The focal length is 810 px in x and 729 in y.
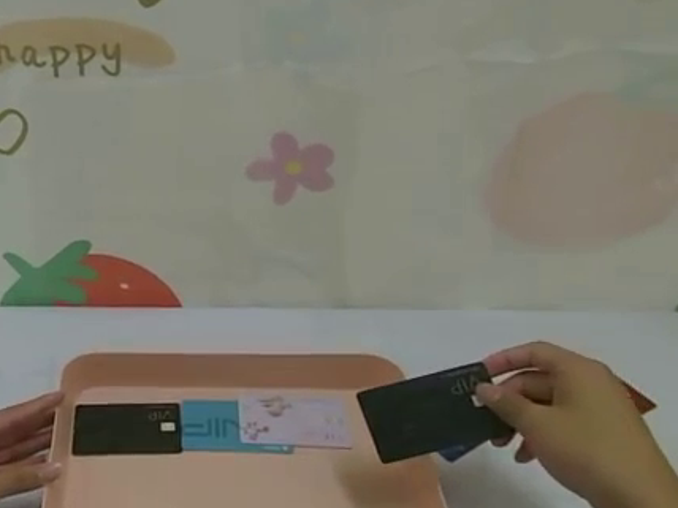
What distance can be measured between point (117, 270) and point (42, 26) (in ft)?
0.867

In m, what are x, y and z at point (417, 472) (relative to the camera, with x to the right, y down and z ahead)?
(0.053, 0.178, 0.634)

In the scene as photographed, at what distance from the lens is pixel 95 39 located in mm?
549

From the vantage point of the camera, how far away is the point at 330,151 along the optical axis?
0.666 m

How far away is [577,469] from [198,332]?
333 millimetres

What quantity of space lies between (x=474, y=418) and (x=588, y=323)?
0.260m

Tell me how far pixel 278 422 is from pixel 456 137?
283 millimetres

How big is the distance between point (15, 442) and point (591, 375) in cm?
38.5

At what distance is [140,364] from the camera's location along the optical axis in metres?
0.670

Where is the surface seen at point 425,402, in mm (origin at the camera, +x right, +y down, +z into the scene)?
(53, 110, 576)

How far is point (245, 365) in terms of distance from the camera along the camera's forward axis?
69.7 cm

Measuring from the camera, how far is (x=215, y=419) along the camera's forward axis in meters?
0.652

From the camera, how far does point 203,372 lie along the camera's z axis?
68.3 cm

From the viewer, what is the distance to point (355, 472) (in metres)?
0.630

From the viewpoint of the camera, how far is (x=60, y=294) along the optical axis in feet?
2.366

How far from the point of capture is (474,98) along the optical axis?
0.647 m

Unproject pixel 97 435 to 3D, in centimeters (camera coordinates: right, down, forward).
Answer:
(-18.6, 16.0, 61.7)
